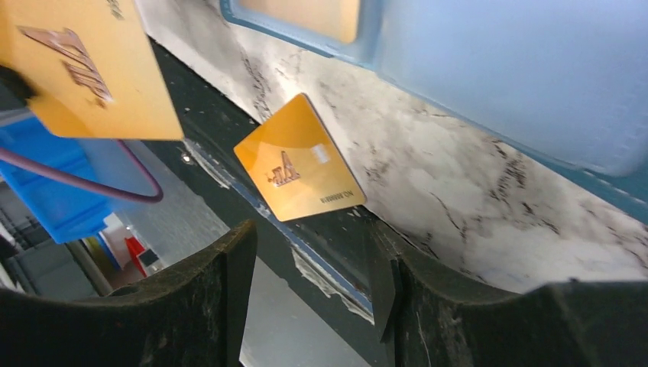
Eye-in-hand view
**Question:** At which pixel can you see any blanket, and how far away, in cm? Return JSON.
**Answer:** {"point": null, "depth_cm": null}

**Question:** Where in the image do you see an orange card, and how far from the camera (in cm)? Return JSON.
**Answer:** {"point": [300, 170], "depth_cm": 16}

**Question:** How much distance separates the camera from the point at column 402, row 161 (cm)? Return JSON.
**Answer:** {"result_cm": 12}

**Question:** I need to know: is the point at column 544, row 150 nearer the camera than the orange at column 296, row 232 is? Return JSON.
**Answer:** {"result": null}

